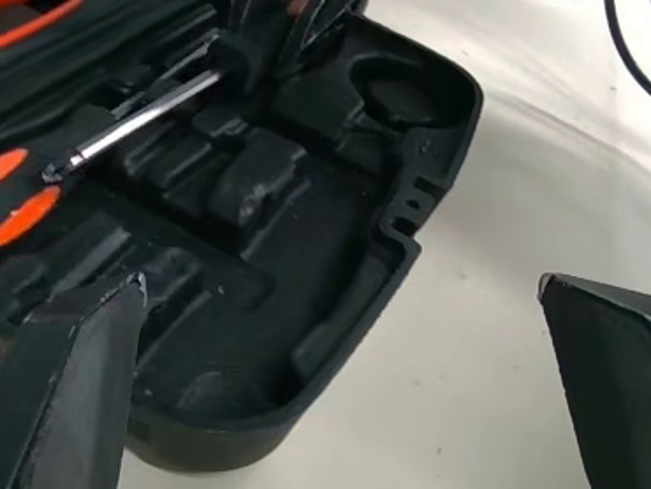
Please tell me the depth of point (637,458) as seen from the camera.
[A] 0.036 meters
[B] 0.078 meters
B
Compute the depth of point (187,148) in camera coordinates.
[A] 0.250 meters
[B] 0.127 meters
A
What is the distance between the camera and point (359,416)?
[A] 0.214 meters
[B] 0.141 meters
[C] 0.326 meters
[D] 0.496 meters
A
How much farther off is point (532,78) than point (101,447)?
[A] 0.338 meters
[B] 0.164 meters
A
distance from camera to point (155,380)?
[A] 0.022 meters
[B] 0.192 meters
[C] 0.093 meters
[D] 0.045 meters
B
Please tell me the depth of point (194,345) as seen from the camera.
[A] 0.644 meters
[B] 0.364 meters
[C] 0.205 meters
C
